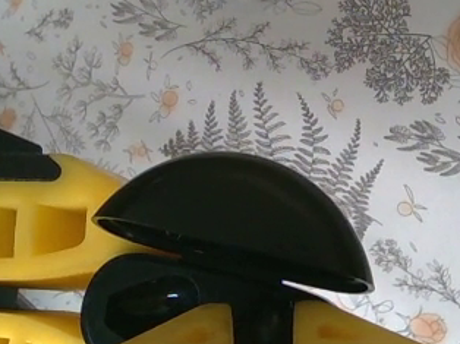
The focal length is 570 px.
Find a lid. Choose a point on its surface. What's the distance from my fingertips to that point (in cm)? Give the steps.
Where the fingertips would meet: at (260, 331), depth ≈ 9.3 cm
Lid: at (235, 217), depth ≈ 9.0 cm
Forward = object depth - fingertip depth = 9.0 - 9.3 = -0.3 cm
Right of the fingertips ≈ -0.4 cm
Down from the fingertips ≈ -1.9 cm
Straight-line distance = √(forward² + right² + down²) = √((-0.3)² + (-0.4)² + (-1.9)²) = 2.0 cm
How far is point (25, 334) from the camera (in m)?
0.111
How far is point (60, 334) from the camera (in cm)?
10.9
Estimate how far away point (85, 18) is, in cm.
46.0
